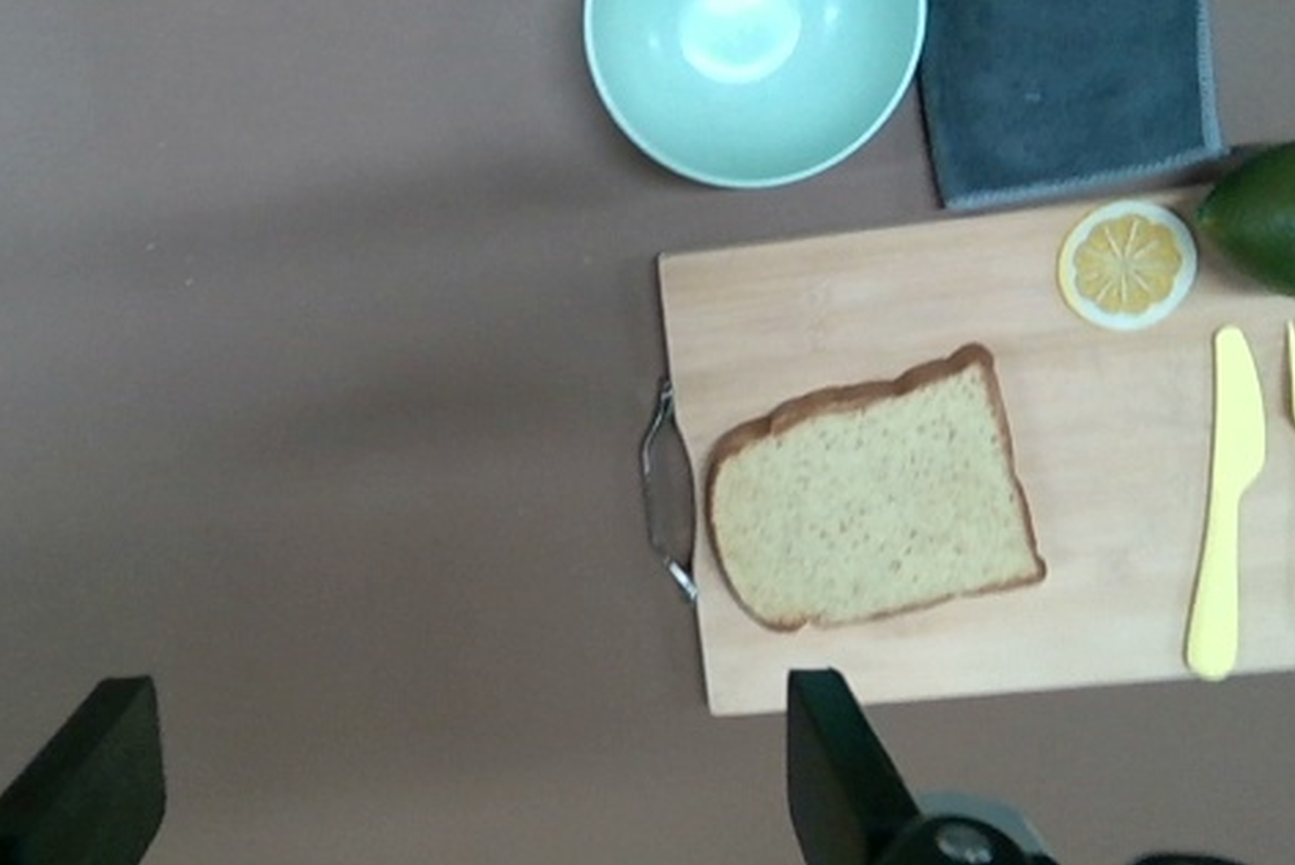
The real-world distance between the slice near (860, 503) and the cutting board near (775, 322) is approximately 4 inches.
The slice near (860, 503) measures 6 inches across.
